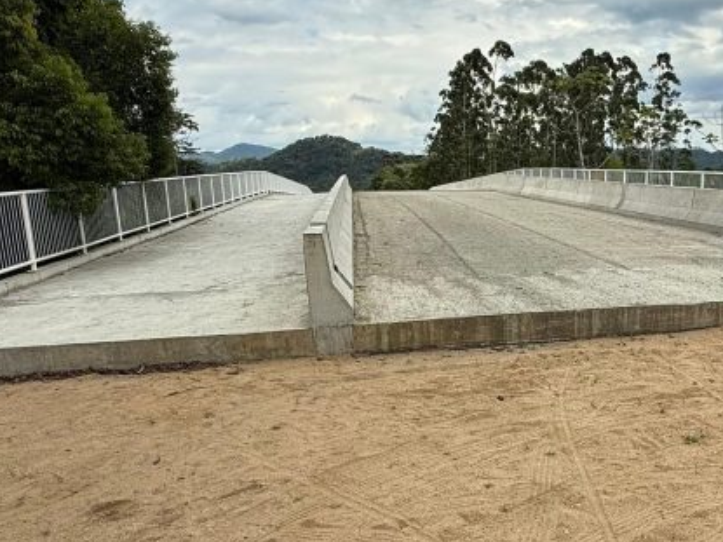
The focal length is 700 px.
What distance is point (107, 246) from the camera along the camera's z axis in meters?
14.3

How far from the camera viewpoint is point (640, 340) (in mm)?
6246

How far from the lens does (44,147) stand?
473 inches

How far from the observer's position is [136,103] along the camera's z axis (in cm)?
1754

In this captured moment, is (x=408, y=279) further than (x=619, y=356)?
Yes

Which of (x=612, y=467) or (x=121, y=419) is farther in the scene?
(x=121, y=419)

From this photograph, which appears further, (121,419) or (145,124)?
(145,124)

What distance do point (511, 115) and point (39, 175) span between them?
7168 centimetres

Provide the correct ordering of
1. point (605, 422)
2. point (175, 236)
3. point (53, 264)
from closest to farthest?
point (605, 422) < point (53, 264) < point (175, 236)

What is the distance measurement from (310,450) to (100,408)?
2008 mm

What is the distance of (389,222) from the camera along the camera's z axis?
17.4 m

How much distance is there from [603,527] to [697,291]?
4.95 m

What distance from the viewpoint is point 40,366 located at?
22.4ft

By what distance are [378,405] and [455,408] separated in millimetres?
573

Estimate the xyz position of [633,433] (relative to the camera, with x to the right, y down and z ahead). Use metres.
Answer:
(1.75, 1.04, 4.16)

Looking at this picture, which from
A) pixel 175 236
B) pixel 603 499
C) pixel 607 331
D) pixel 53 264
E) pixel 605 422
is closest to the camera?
pixel 603 499

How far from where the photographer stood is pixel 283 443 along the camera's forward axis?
4.61 m

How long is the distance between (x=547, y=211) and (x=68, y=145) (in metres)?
12.5

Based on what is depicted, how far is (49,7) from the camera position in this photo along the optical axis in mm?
16903

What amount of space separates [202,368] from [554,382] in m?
3.10

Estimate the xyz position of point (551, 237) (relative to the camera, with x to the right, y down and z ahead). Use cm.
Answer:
(368, -62, 1300)

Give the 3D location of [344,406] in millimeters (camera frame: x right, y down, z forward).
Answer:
(-79, 1003, 5166)

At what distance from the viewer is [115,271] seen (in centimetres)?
1167
